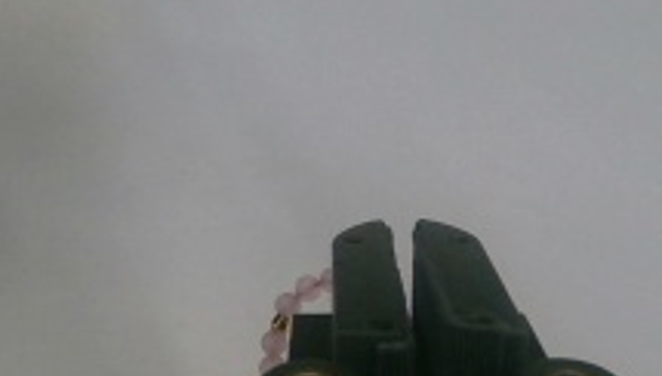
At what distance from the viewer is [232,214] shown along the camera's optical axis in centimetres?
21.7

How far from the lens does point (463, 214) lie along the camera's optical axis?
0.735 ft

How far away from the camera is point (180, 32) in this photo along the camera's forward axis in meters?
0.277

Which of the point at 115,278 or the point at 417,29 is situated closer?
the point at 115,278

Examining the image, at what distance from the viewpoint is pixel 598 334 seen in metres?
0.195

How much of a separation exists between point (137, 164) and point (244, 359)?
8.3 cm

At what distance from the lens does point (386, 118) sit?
0.252m

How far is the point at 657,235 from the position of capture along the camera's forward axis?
223mm

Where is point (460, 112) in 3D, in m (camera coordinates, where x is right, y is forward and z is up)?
(0.049, 0.257, 0.028)

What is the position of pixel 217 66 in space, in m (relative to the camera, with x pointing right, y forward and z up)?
(-0.045, 0.265, 0.047)

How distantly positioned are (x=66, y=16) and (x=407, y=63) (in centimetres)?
14.1

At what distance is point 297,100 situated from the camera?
25.5 centimetres

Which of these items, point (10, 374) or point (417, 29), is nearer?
point (10, 374)

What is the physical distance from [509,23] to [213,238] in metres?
0.170

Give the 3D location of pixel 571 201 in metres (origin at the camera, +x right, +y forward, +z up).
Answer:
(0.083, 0.231, -0.005)

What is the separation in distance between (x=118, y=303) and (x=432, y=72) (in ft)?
0.500

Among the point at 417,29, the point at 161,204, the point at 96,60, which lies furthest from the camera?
the point at 417,29

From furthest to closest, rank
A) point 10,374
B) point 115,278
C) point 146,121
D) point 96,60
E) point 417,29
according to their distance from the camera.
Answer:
1. point 417,29
2. point 96,60
3. point 146,121
4. point 115,278
5. point 10,374

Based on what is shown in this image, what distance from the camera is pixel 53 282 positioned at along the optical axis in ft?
0.639

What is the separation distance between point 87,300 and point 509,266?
128 millimetres

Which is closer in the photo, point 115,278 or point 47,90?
point 115,278

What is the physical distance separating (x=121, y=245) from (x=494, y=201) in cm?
12.3

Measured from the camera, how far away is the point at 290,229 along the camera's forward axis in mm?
214
